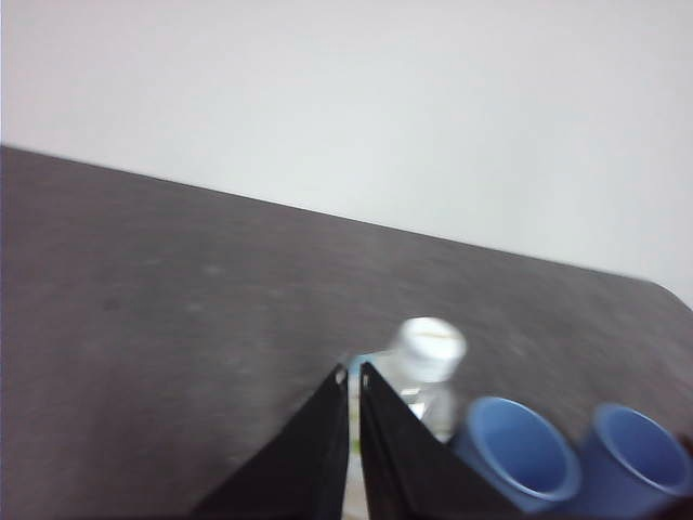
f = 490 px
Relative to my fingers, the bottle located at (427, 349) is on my right.
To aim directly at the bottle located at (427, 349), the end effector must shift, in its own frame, down.
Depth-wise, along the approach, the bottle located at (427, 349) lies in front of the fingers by 0.11 m.
